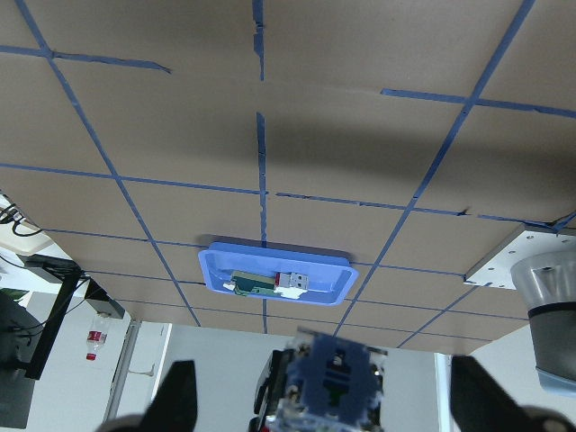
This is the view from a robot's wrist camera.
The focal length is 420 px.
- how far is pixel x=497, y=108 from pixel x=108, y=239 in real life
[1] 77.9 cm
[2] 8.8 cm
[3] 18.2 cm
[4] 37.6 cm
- [1] 77.9 cm
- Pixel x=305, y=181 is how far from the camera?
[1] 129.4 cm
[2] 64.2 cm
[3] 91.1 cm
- [2] 64.2 cm
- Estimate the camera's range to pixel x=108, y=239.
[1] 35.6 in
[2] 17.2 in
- [1] 35.6 in
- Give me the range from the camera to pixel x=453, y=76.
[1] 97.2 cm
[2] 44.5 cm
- [2] 44.5 cm
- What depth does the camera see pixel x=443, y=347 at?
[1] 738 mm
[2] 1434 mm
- [2] 1434 mm
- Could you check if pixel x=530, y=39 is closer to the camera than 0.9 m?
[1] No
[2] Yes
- [2] Yes
